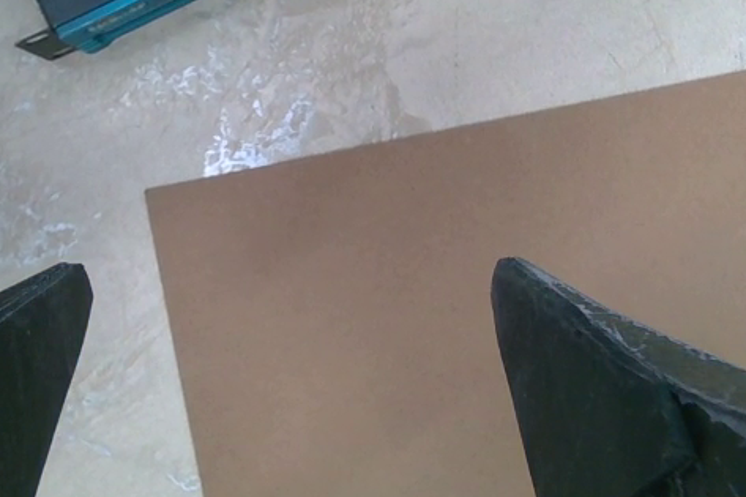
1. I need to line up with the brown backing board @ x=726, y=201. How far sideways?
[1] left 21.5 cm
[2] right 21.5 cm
[2]
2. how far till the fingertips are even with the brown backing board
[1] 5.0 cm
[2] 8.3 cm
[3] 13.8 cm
[3]
